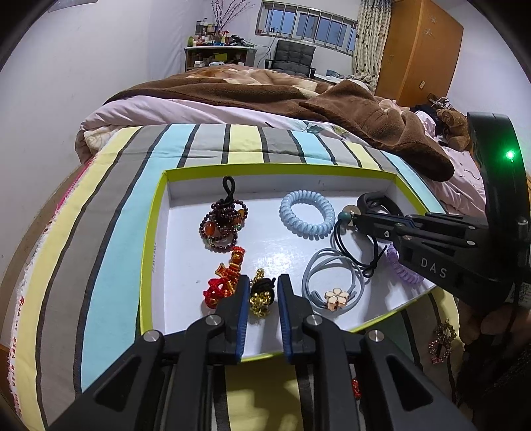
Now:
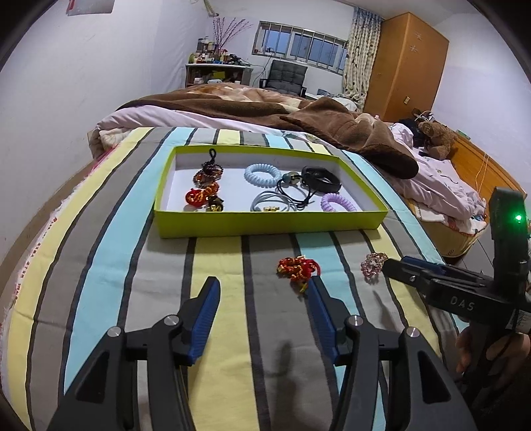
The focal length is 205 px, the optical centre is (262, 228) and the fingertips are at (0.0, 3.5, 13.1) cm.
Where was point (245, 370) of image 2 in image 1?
out of view
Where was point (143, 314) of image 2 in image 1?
out of view
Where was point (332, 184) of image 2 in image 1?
[394, 218]
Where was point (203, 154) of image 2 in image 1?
[212, 180]
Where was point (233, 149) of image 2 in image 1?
[259, 168]
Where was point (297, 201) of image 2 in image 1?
[363, 265]
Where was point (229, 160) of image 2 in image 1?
[254, 185]
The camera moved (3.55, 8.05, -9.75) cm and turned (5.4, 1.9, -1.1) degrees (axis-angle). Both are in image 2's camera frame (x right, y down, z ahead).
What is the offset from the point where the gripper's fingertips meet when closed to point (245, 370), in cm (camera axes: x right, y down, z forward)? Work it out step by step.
Same point in image 1: out of view, so can't triangulate
Estimated depth ~ 11.5 cm
Right of the camera ~ -1.2 cm
Down from the camera ~ 9.7 cm
From the fingertips = (right, down, depth) - fingertips = (-1.2, 9.7, 11.5) - (0.0, 3.5, 13.1) = (-1.2, 6.2, -1.6) cm
Between the fingers? no
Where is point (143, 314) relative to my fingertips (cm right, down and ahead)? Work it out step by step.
Same point in image 1: out of view, so can't triangulate
Estimated depth ~ 12.7 cm
Right of the camera ~ -9.0 cm
Down from the camera ~ 6.5 cm
From the fingertips = (right, down, depth) - fingertips = (-9.0, 6.5, 12.7) - (0.0, 3.5, 13.1) = (-9.0, 3.0, -0.4) cm
Between the fingers? no
